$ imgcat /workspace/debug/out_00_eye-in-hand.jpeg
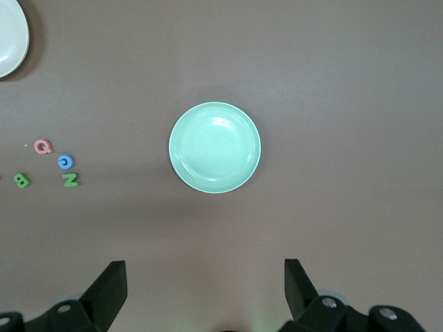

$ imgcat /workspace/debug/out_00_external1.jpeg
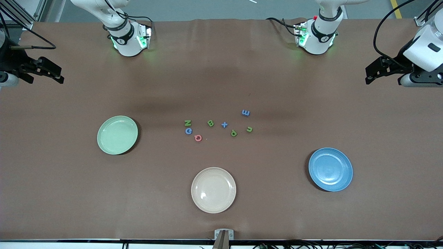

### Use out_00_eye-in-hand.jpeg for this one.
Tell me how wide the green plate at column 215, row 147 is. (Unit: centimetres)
Approximately 20.0 cm.

